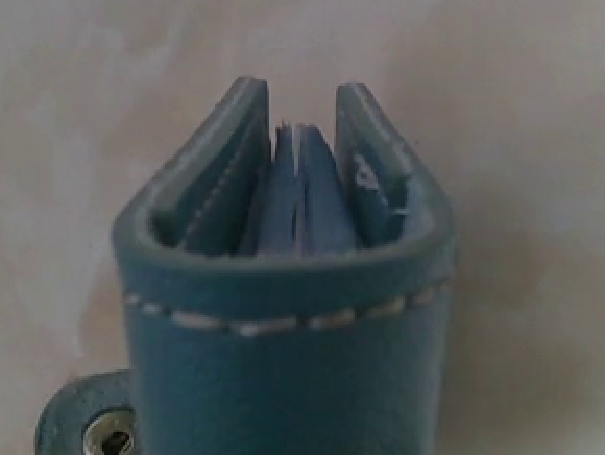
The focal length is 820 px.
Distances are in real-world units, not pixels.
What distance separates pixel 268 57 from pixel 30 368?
0.295ft

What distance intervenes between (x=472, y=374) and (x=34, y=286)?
0.092m

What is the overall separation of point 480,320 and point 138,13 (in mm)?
76

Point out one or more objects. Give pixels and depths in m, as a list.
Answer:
- teal-blue card holder (286, 385): 0.043 m

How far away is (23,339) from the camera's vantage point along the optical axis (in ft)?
0.570

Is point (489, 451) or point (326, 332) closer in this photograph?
point (326, 332)

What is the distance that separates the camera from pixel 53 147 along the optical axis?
0.515 ft

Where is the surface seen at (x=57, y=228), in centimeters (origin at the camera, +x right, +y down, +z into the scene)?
(-4.8, 0.0, 16.1)

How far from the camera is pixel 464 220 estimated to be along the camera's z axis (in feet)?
0.397

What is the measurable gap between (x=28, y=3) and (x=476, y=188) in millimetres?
91

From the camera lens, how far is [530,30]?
11.0 centimetres

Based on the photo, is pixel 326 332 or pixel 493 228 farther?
pixel 493 228

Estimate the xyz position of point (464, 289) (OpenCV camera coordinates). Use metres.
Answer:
(0.024, 0.009, 0.123)

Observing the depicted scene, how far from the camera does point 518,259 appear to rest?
118 millimetres

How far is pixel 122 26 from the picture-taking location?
142 millimetres

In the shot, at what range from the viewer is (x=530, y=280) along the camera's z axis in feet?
0.388

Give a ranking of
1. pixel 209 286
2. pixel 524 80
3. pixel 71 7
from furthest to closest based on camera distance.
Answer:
1. pixel 71 7
2. pixel 524 80
3. pixel 209 286

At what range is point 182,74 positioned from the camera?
138 millimetres
